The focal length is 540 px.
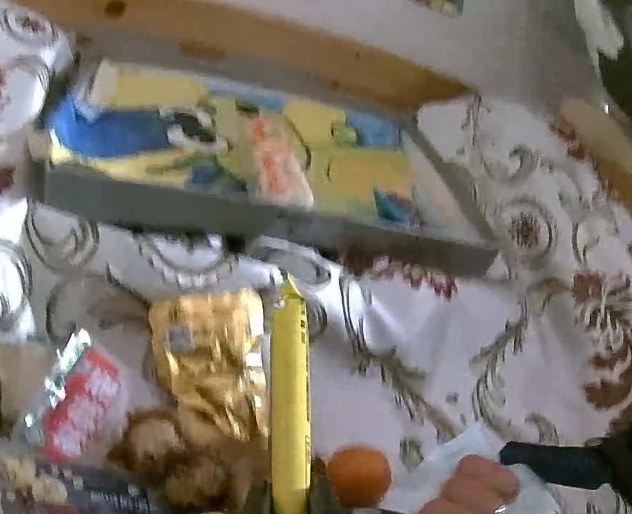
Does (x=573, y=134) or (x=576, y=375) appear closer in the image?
(x=576, y=375)

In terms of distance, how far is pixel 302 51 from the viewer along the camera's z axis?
1.913ft

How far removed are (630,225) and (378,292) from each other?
1.185ft

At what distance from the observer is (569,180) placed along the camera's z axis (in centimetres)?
51.0

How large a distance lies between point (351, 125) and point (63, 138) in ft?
1.07

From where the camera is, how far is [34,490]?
0.19 meters

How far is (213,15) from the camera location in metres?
0.53

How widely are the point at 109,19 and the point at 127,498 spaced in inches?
18.39

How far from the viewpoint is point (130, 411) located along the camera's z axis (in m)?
0.24

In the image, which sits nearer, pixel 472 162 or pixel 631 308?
pixel 631 308

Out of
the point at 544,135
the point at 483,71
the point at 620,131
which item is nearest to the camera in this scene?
the point at 544,135

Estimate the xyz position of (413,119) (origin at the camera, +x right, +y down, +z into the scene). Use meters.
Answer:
(0.113, -0.164, 0.608)

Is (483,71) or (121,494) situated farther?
(483,71)

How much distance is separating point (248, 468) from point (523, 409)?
9.19 inches

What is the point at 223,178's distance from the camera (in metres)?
0.41

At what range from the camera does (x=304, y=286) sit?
0.30 metres

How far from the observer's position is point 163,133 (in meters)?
0.44

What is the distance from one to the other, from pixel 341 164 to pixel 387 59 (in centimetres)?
20.5

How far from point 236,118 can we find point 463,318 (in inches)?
11.23

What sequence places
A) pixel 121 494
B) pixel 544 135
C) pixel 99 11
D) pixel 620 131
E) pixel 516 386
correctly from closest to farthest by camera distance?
1. pixel 121 494
2. pixel 516 386
3. pixel 99 11
4. pixel 544 135
5. pixel 620 131

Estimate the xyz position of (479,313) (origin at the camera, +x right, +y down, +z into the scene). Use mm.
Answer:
(124, 39, 390)

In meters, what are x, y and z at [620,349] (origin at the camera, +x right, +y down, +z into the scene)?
(0.260, 0.067, 0.397)

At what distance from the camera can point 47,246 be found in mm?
261
